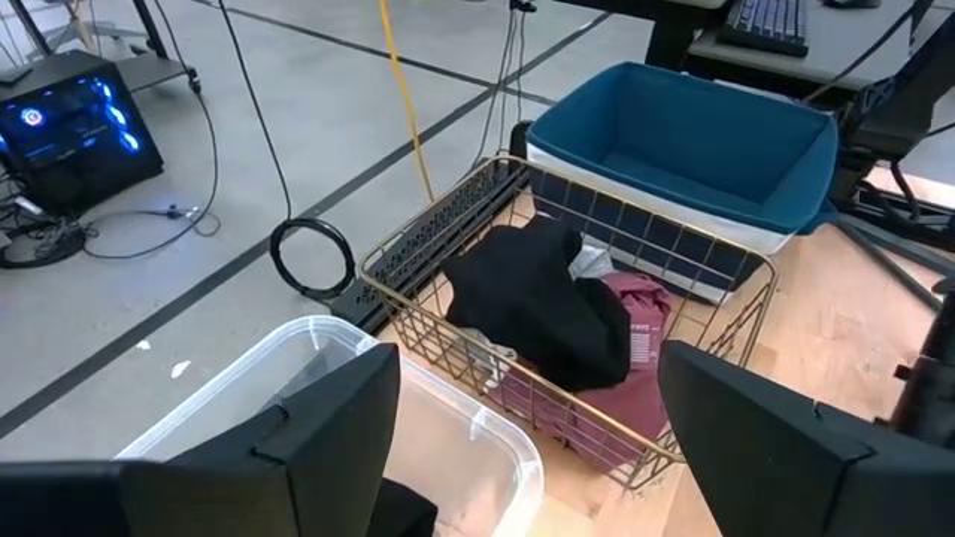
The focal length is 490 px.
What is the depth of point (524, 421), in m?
0.42
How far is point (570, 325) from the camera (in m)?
0.36
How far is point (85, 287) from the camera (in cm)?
170.3
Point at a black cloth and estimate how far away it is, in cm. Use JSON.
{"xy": [537, 306], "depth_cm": 34.8}
